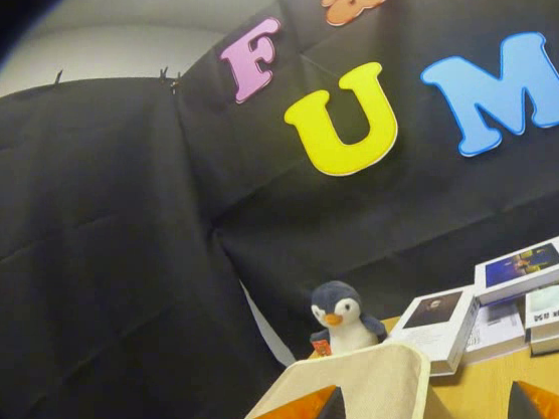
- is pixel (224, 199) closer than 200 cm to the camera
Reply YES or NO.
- YES
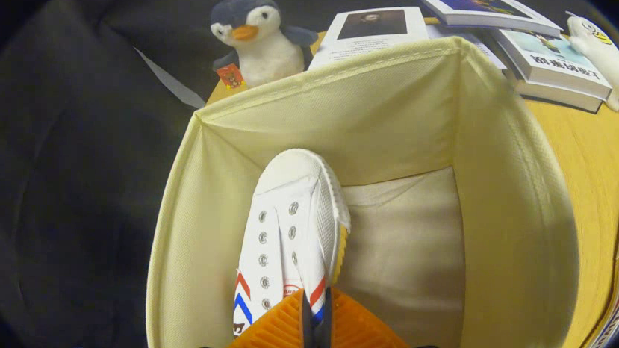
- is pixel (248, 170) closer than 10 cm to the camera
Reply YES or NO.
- NO
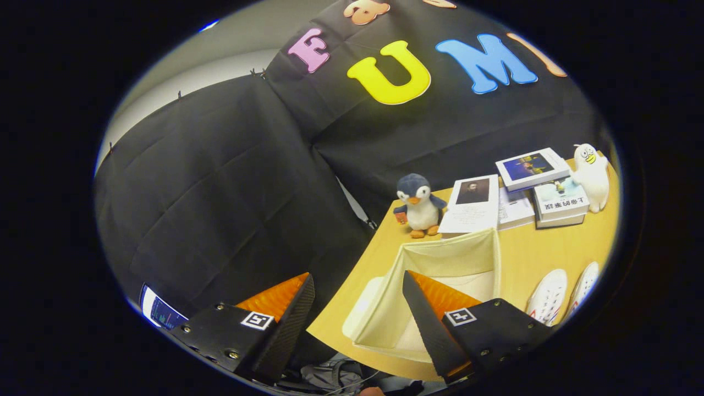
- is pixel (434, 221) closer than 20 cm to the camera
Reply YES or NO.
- NO
